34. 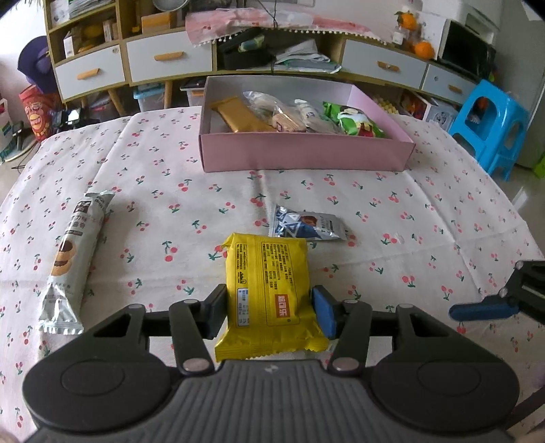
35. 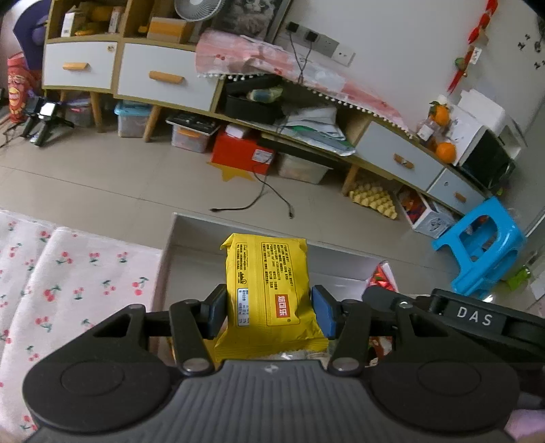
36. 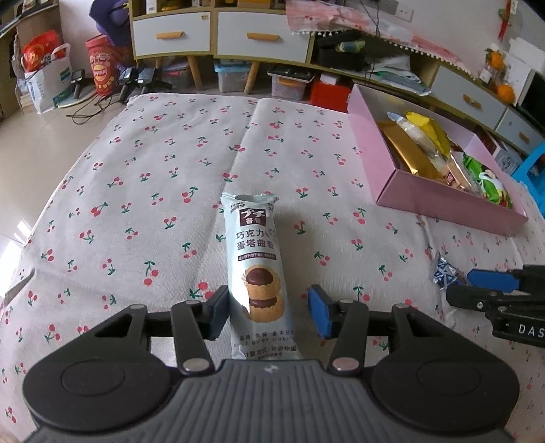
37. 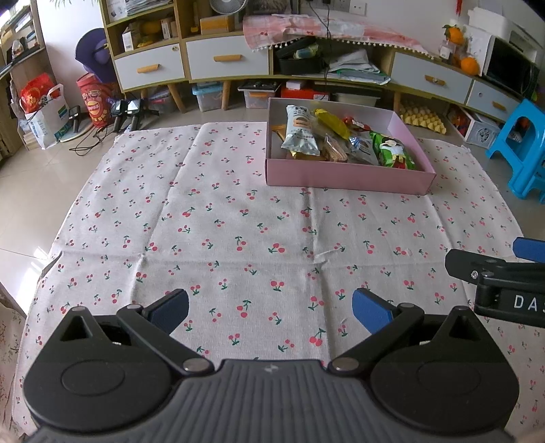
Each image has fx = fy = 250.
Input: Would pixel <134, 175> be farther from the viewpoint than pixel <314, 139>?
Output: yes
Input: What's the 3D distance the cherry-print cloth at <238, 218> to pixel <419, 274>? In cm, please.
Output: 23.2
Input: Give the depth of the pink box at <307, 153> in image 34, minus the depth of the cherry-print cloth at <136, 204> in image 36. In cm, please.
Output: 5.3
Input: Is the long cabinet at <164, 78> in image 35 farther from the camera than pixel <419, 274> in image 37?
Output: yes
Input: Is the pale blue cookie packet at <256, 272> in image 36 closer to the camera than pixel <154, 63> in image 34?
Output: yes
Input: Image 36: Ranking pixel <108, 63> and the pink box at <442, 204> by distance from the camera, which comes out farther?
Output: pixel <108, 63>
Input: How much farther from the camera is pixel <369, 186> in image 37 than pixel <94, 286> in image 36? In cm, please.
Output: 18.4
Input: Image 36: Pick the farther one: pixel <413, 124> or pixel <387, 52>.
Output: pixel <387, 52>
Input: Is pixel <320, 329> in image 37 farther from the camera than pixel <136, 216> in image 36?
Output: yes
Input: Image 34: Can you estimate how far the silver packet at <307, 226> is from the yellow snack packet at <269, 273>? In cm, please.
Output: 6.6
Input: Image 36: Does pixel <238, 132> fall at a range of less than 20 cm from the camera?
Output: no
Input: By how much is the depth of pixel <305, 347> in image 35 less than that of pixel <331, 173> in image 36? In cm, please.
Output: 11.3
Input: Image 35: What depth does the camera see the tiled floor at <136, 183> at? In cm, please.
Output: 73.7
